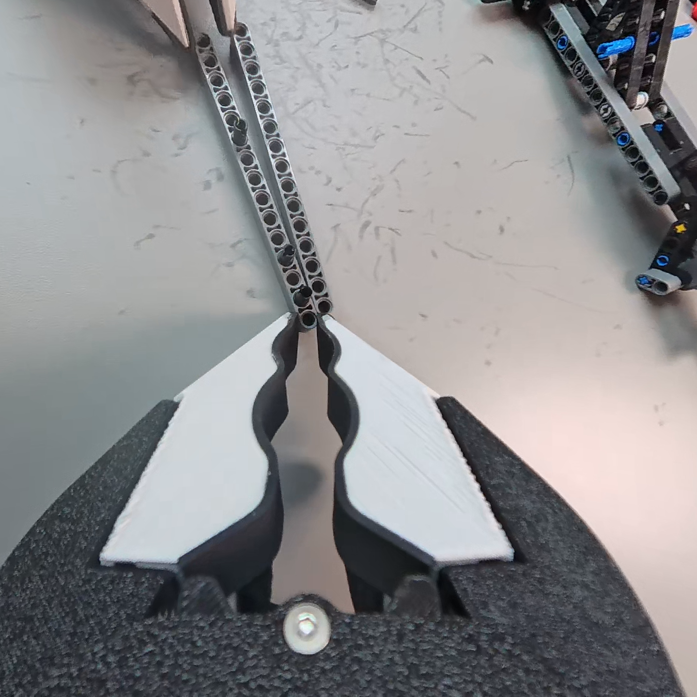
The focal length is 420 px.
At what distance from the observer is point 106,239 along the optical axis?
0.462 ft

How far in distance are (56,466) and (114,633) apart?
0.102 meters

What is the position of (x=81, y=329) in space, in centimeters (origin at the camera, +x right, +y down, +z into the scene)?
(-9.1, -0.6, 13.4)

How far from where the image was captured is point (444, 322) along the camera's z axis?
18.1cm

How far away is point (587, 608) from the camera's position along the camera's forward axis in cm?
6.0

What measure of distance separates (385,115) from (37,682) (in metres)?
0.206

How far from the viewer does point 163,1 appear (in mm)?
138

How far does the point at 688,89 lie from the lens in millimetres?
251

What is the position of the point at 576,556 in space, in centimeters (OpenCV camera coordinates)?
(3.4, 3.2, 6.7)

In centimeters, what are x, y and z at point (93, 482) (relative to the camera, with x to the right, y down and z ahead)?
(-4.6, 2.4, 7.0)

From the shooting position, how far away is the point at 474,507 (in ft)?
0.240

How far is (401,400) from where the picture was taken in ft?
0.318

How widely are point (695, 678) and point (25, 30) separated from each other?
375 mm

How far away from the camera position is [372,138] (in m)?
0.183

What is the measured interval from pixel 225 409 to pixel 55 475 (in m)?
0.081

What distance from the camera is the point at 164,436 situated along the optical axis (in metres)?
0.081

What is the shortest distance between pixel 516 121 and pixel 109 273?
195 millimetres
